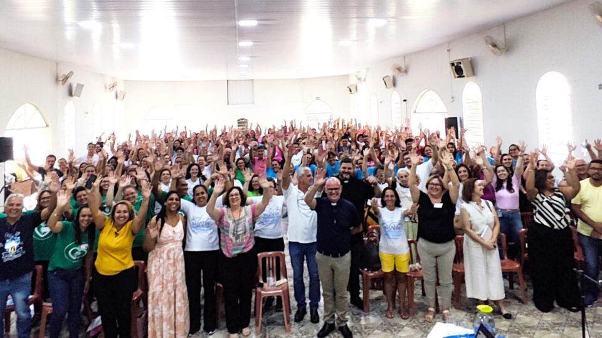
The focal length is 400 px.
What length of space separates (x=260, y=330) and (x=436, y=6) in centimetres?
501

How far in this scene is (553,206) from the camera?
3.97m

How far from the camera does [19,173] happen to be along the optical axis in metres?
8.88

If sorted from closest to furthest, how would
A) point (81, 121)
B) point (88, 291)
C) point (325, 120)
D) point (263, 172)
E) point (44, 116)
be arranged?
point (88, 291) → point (263, 172) → point (44, 116) → point (81, 121) → point (325, 120)

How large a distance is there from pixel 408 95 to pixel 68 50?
29.1ft

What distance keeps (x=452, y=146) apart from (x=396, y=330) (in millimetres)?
3703

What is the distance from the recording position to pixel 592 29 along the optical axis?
573 centimetres

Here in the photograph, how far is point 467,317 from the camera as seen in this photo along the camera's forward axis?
4.07 m

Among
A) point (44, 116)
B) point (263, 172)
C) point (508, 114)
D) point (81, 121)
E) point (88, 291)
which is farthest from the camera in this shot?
point (81, 121)

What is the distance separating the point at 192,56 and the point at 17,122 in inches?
162

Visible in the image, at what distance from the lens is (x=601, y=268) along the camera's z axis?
4785 mm

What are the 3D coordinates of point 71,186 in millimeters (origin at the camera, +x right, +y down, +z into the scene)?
(-2061, 155, 3625)

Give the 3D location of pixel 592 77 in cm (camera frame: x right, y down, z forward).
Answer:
(421, -132, 583)

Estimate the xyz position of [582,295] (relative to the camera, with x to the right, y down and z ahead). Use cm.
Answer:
(179, 81, 258)

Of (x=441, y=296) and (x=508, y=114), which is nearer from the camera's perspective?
(x=441, y=296)

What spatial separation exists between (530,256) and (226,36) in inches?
240

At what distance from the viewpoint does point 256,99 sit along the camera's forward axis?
60.1ft

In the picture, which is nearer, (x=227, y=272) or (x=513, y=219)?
(x=227, y=272)

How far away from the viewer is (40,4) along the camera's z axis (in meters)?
5.07

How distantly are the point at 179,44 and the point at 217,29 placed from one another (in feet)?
5.64

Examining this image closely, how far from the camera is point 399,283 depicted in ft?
13.5

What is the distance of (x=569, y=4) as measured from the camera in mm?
6113
